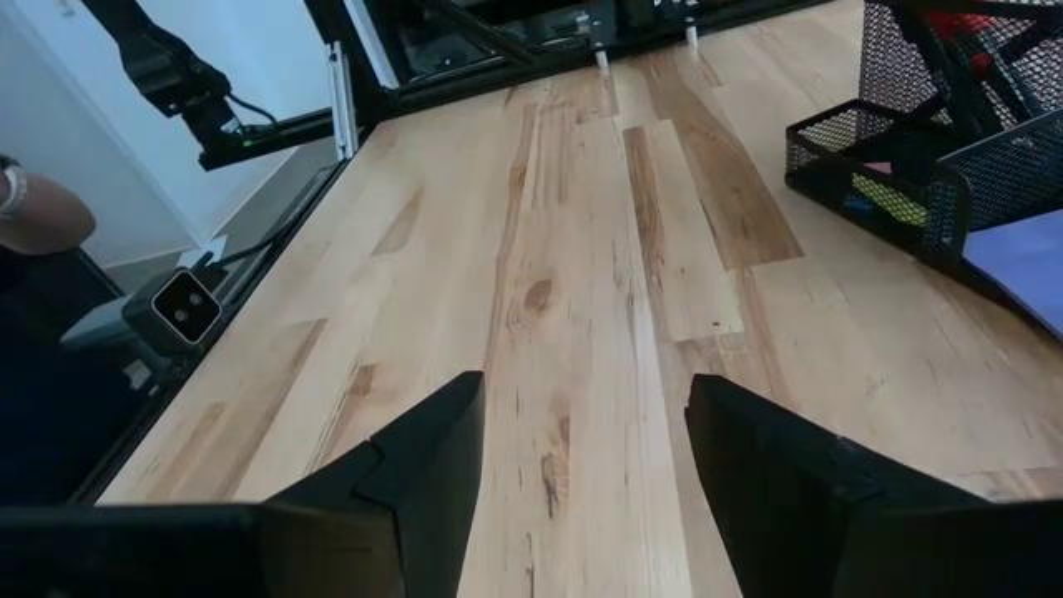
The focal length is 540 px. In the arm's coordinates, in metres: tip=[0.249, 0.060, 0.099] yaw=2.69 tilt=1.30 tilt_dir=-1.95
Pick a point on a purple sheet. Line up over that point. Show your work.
Purple sheet: pixel (1015, 258)
Where the gripper would land: below the picture
Error right in the picture ≈ 0.183 m
Error up in the picture ≈ 0.129 m
Picture right, in the arm's axes = (cos(yaw), sin(yaw)) = (cos(2.69), sin(2.69)) = (-0.900, 0.436)
Picture up, in the arm's axes = (-sin(yaw), cos(yaw)) = (-0.436, -0.900)
Move = error right * picture right + error up * picture up = 0.183 * (-0.900, 0.436) + 0.129 * (-0.436, -0.900) = (-0.221, -0.036) m
Target = tip + move = (0.249, 0.060) + (-0.221, -0.036) = (0.028, 0.024) m
Distance to move = sqrt((-0.221)^2 + (-0.036)^2) = 0.224 m
Already lined up (within 0.02 m)? 0.224 >= 0.02, so no
